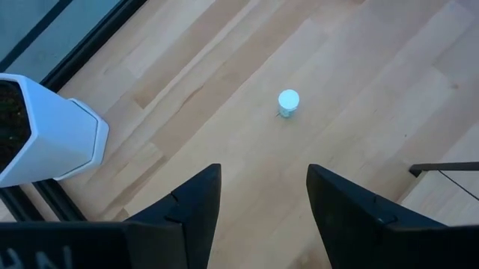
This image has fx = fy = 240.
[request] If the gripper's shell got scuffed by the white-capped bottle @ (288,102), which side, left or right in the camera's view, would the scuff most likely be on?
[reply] Right.
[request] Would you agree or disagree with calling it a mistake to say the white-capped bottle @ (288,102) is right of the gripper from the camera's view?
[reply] Disagree.
